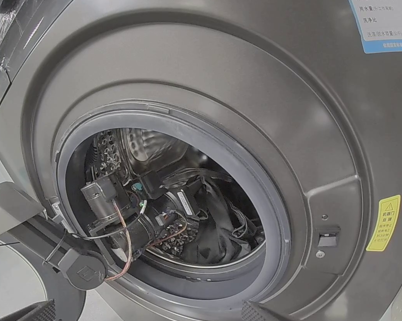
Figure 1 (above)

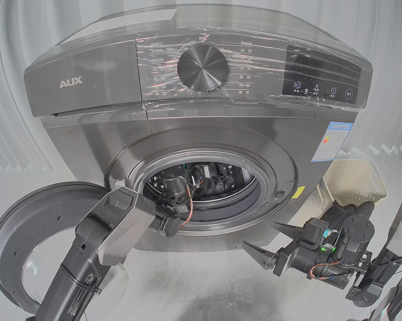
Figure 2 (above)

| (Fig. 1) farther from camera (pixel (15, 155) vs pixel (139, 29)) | pixel (15, 155) |
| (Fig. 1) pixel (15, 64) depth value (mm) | 162 |
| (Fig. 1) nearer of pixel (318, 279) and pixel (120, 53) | pixel (120, 53) |
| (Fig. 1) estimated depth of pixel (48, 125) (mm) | 207 |
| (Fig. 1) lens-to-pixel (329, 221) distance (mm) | 158 |
